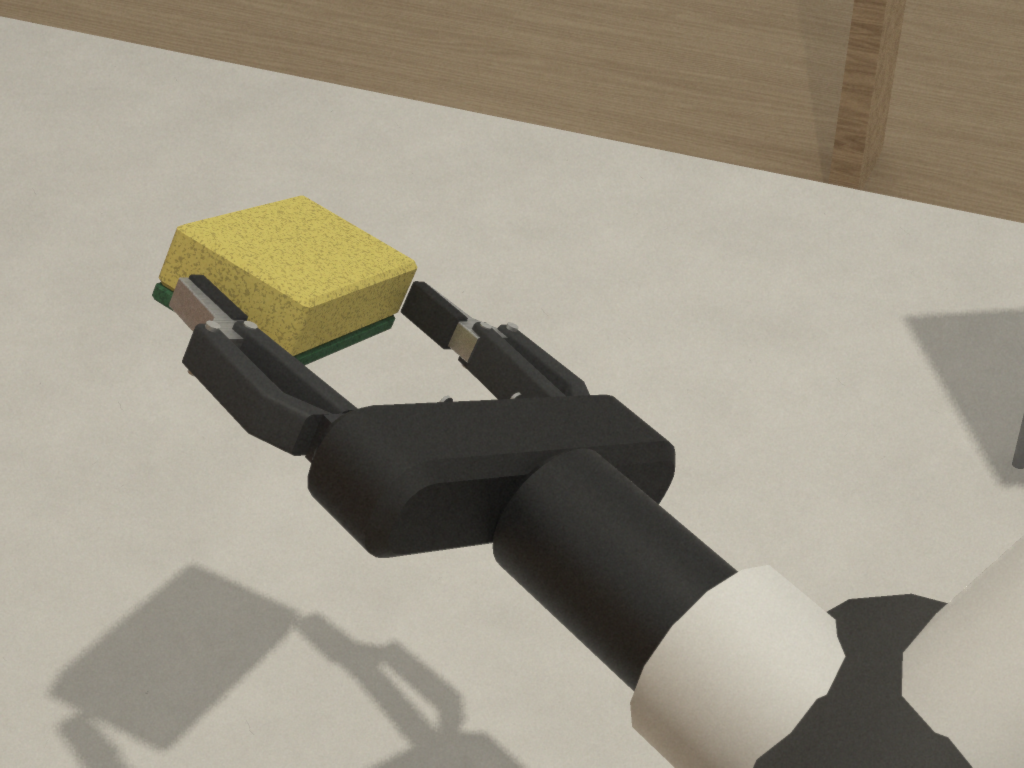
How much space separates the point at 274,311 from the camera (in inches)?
22.51

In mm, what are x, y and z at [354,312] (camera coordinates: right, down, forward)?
(-55, -25, 607)

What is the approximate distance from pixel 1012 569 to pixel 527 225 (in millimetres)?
704

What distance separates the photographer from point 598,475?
52.1 cm

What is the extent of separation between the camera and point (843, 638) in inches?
18.56

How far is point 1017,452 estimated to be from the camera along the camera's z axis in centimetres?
92.5

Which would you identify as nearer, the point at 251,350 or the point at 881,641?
the point at 881,641

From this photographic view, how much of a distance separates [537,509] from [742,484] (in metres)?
0.42

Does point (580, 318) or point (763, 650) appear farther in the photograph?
point (580, 318)

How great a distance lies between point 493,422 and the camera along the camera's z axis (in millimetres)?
536

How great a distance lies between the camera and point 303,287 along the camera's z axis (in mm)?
575

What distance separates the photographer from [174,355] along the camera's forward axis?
3.288 ft

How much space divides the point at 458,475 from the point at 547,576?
0.04 m

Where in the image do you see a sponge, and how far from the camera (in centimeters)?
(294, 274), 58.2 centimeters

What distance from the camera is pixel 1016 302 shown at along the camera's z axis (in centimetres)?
106.2

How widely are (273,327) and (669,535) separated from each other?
0.16 metres

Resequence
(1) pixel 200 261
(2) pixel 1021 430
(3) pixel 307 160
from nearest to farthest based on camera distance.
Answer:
1. (1) pixel 200 261
2. (2) pixel 1021 430
3. (3) pixel 307 160

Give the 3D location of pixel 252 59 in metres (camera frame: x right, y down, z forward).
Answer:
(-0.475, -0.594, 3.173)
